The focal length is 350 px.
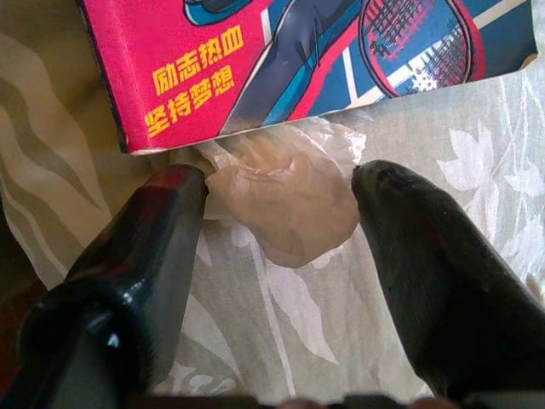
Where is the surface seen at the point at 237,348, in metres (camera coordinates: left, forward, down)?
(0.013, 0.130, 0.054)

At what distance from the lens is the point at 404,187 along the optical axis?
0.258 ft

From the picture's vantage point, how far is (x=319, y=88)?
0.112m

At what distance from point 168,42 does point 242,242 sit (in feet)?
0.223

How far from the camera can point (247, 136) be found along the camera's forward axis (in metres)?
0.107

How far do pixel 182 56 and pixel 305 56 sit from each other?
4.0cm

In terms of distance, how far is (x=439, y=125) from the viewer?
0.526ft

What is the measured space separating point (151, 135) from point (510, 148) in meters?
0.193

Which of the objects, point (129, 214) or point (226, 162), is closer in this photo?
point (129, 214)

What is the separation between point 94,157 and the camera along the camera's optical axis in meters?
0.101

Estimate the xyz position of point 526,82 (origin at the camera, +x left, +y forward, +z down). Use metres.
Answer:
(-0.138, 0.183, -0.066)

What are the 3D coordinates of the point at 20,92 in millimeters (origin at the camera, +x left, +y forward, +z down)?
(65, 90, -30)

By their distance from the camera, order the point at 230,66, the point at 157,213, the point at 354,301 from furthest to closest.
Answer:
the point at 354,301
the point at 230,66
the point at 157,213

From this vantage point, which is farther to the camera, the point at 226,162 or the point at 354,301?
the point at 354,301

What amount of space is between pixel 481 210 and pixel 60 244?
0.201 meters

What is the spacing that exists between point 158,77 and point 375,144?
94 mm

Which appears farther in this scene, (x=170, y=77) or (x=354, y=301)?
(x=354, y=301)

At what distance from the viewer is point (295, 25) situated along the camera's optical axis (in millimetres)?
102

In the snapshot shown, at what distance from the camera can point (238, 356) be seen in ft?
0.431

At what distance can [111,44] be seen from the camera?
0.250 ft

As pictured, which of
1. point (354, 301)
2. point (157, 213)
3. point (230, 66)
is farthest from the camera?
point (354, 301)

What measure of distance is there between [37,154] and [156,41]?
0.151 ft

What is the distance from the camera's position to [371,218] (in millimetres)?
94
